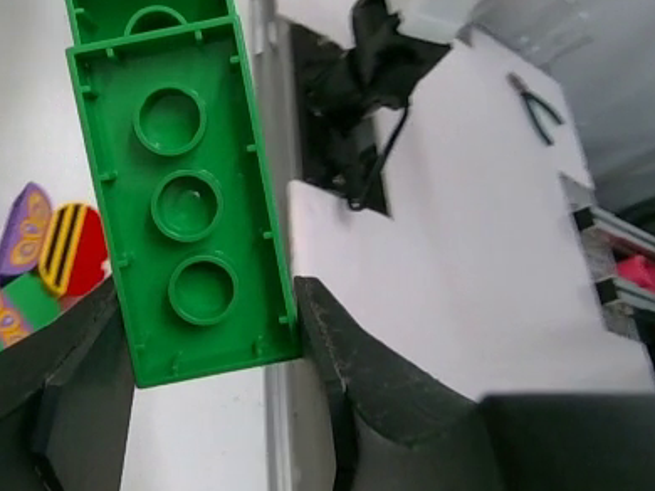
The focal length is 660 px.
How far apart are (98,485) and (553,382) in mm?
710

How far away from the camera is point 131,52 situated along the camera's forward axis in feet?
0.399

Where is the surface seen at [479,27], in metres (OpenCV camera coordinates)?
(0.229, -0.332, 1.026)

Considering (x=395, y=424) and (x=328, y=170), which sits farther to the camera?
(x=328, y=170)

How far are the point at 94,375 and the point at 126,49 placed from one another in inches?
2.39

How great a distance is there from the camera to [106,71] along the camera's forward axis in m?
0.121

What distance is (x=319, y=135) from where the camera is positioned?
63.0 cm

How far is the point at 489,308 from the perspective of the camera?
719 millimetres

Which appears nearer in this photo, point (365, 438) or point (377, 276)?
point (365, 438)

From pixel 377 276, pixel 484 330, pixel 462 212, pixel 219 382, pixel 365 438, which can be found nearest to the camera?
pixel 365 438

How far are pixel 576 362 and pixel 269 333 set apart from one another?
2.437 feet

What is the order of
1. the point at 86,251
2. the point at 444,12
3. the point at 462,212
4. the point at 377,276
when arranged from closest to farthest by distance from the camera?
the point at 86,251
the point at 444,12
the point at 377,276
the point at 462,212

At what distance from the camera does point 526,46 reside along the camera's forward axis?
3.631 feet

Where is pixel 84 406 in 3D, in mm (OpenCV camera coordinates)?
(-35, 23, 93)

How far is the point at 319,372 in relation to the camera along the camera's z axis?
92mm

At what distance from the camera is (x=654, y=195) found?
286.6cm

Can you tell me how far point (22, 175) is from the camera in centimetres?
41.1

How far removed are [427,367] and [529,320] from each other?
0.207m

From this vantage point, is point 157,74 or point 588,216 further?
point 588,216

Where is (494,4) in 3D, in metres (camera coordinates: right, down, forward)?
(0.245, -0.358, 0.999)

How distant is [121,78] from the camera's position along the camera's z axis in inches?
4.82

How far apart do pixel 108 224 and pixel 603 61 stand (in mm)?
1224

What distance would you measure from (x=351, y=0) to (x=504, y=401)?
2.647ft
